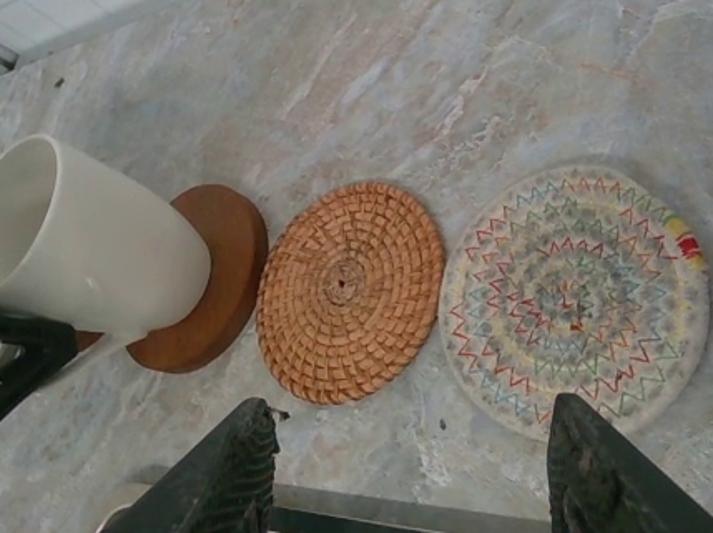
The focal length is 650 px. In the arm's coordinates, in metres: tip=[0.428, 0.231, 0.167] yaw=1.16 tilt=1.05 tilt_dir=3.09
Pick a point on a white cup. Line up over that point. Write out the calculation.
White cup: pixel (75, 243)
Where the gripper would land: (664, 492)
Gap right in the image ≈ -0.202 m
Gap up in the image ≈ 0.098 m
Image right, in the arm's axes = (cos(yaw), sin(yaw)) = (cos(1.16), sin(1.16)) = (0.399, 0.917)
Image up, in the arm's axes = (-sin(yaw), cos(yaw)) = (-0.917, 0.399)
Move = gap right * image right + gap up * image up = -0.202 * (0.399, 0.917) + 0.098 * (-0.917, 0.399) = (-0.170, -0.146) m
Goal = tip + move = (0.428, 0.231) + (-0.170, -0.146) = (0.258, 0.085) m
Distance to move = sqrt((-0.170)^2 + (-0.146)^2) = 0.224 m
Lined up to begin with (within 0.02 m)? 0.224 >= 0.02, so no
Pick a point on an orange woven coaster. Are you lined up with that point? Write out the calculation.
Orange woven coaster: pixel (351, 289)
Where the gripper would land: (664, 492)
Gap right in the image ≈ -0.124 m
Gap up in the image ≈ 0.091 m
Image right, in the arm's axes = (cos(yaw), sin(yaw)) = (cos(1.16), sin(1.16)) = (0.399, 0.917)
Image up, in the arm's axes = (-sin(yaw), cos(yaw)) = (-0.917, 0.399)
Move = gap right * image right + gap up * image up = -0.124 * (0.399, 0.917) + 0.091 * (-0.917, 0.399) = (-0.133, -0.077) m
Goal = tip + move = (0.428, 0.231) + (-0.133, -0.077) = (0.295, 0.154) m
Distance to move = sqrt((-0.133)^2 + (-0.077)^2) = 0.154 m
Lined up (within 0.02 m)? 0.154 >= 0.02, so no
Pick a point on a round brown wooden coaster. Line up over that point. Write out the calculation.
Round brown wooden coaster: pixel (216, 268)
Where the gripper would land: (664, 492)
Gap right in the image ≈ -0.209 m
Gap up in the image ≈ 0.117 m
Image right, in the arm's axes = (cos(yaw), sin(yaw)) = (cos(1.16), sin(1.16)) = (0.399, 0.917)
Image up, in the arm's axes = (-sin(yaw), cos(yaw)) = (-0.917, 0.399)
Move = gap right * image right + gap up * image up = -0.209 * (0.399, 0.917) + 0.117 * (-0.917, 0.399) = (-0.191, -0.145) m
Goal = tip + move = (0.428, 0.231) + (-0.191, -0.145) = (0.237, 0.086) m
Distance to move = sqrt((-0.191)^2 + (-0.145)^2) = 0.240 m
Lined up to begin with (within 0.02 m)? 0.240 >= 0.02, so no
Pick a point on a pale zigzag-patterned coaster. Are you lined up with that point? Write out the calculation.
Pale zigzag-patterned coaster: pixel (577, 296)
Where the gripper would land: (664, 492)
Gap right in the image ≈ -0.018 m
Gap up in the image ≈ 0.067 m
Image right, in the arm's axes = (cos(yaw), sin(yaw)) = (cos(1.16), sin(1.16)) = (0.399, 0.917)
Image up, in the arm's axes = (-sin(yaw), cos(yaw)) = (-0.917, 0.399)
Move = gap right * image right + gap up * image up = -0.018 * (0.399, 0.917) + 0.067 * (-0.917, 0.399) = (-0.069, 0.010) m
Goal = tip + move = (0.428, 0.231) + (-0.069, 0.010) = (0.359, 0.241) m
Distance to move = sqrt((-0.069)^2 + 0.010^2) = 0.070 m
Lined up (within 0.02 m)? 0.070 >= 0.02, so no
